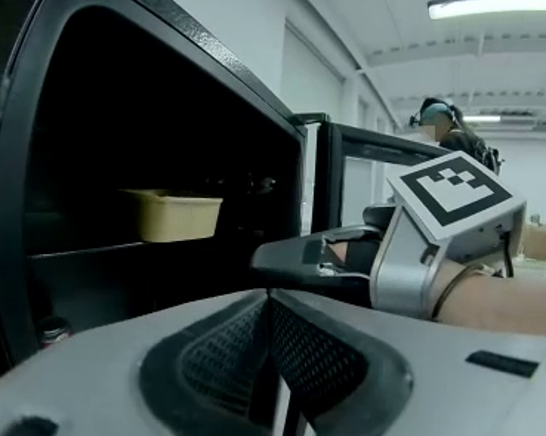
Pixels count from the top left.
> How far does the point at x=437, y=229 lie from the point of view of this shot?
a: 162 millimetres
b: 61 millimetres
c: 265 millimetres
d: 100 millimetres
d: 100 millimetres
> How far into the scene is the container at x=172, y=213, counting from the camera?
a: 466 millimetres
b: 693 millimetres
c: 210 millimetres
d: 313 millimetres
c: 210 millimetres
> How far back from the lens is the point at x=403, y=102?
a: 2268 millimetres
b: 3437 millimetres
c: 5208 millimetres
b: 3437 millimetres
> Is the point at x=237, y=328 in excess of 200 millimetres from the lens?
a: Yes
b: No
b: No
